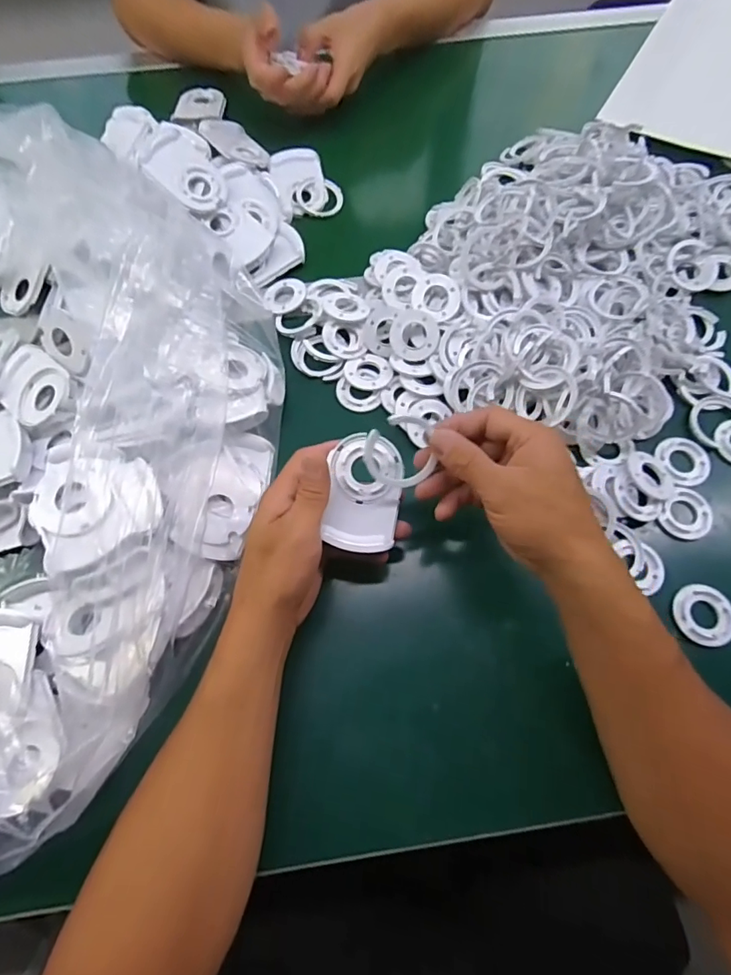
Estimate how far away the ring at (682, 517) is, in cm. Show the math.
Edges: (658, 515), (712, 515)
True size ≈ 4.4 cm
Size in the image = 712 - 658 = 54 px
Focal length ≈ 500 px
Depth = focal length * true size / size in the image = 500 * 4.4 / 54 = 40.7 cm
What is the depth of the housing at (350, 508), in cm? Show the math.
Edges: (366, 434), (353, 553)
True size ≈ 8.7 cm
Size in the image = sqrt((366 - 353)^2 + (553 - 434)^2) = 120 px
Depth = focal length * true size / size in the image = 500 * 8.7 / 120 = 36.2 cm
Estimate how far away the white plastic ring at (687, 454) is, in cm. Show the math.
Edges: (654, 456), (709, 456)
True size ≈ 4.6 cm
Size in the image = 709 - 654 = 55 px
Depth = focal length * true size / size in the image = 500 * 4.6 / 55 = 41.8 cm
